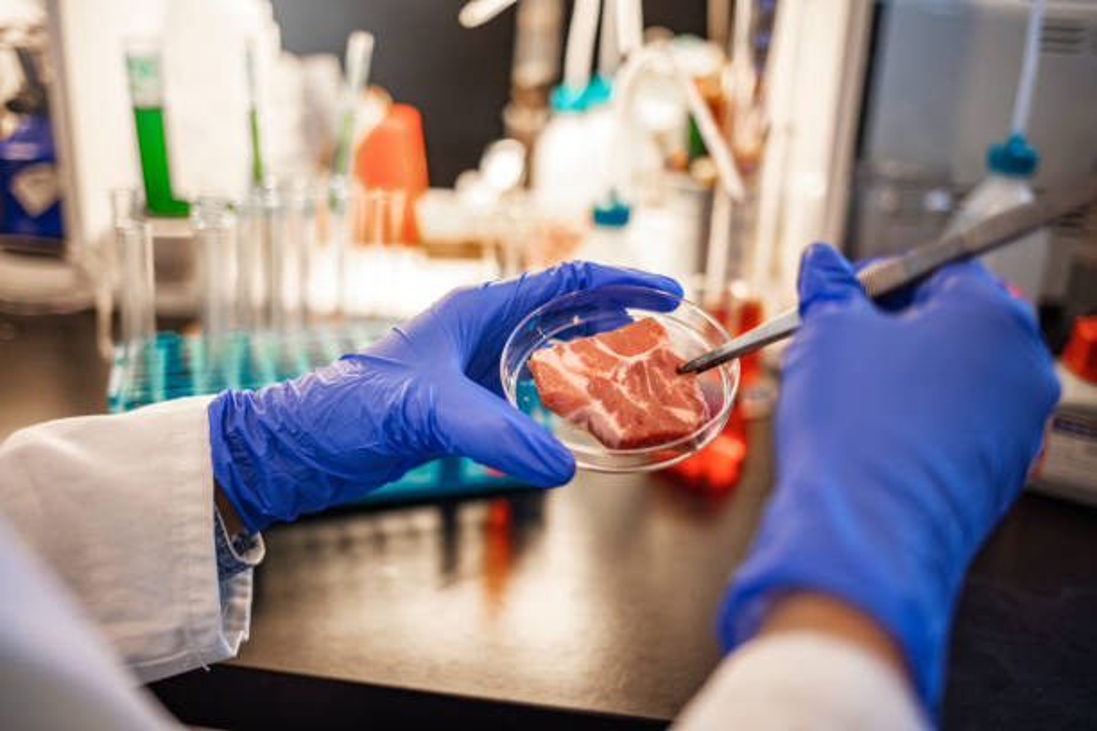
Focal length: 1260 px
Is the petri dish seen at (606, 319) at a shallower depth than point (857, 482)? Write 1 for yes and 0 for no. 0
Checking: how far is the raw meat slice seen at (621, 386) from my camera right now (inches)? 20.7in
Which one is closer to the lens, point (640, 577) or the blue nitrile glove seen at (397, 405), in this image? The blue nitrile glove seen at (397, 405)
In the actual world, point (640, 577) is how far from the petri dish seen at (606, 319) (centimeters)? 12.3cm
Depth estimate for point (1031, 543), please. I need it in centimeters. 63.6cm
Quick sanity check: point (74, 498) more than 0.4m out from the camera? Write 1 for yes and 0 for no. 1
